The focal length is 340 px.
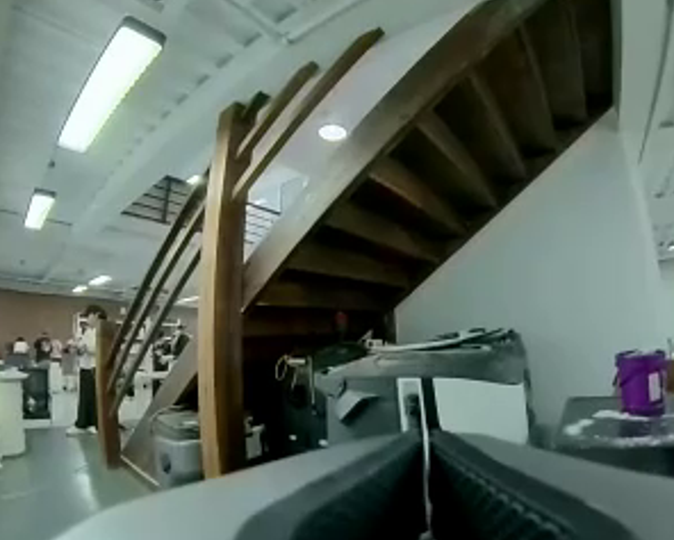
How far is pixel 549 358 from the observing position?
178.4 centimetres

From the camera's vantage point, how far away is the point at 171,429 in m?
1.74

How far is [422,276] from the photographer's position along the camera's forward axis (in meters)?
2.38

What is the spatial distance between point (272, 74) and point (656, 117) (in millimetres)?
2300

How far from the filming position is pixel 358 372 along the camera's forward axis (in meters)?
1.10

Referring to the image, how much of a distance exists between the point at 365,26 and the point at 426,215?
0.98 meters

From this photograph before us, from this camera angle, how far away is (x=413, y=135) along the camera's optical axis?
129.4 cm

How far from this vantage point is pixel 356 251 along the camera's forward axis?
193.9 centimetres

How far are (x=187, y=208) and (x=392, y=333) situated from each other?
162.1cm

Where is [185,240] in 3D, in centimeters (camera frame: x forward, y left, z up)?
(196.7, 87.1, 16.5)

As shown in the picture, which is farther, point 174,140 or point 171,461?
point 174,140

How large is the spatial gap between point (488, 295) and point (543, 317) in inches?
15.16

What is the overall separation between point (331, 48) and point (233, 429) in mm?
1747

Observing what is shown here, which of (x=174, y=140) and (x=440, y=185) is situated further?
(x=174, y=140)

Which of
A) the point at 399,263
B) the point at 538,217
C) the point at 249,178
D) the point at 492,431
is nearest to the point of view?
the point at 492,431

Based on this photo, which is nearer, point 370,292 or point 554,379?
point 554,379

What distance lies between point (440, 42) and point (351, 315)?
5.856 feet

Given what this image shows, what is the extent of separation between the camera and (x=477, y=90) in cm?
119.3

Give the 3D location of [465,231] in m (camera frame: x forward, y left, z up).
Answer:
(2.175, -0.855, 0.263)

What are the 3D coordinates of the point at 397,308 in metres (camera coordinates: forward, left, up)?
(2.521, -0.442, -0.292)

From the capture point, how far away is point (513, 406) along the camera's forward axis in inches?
35.71

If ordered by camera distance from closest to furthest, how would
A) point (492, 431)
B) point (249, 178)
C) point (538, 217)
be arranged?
point (492, 431), point (249, 178), point (538, 217)

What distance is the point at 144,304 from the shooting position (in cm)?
242.2
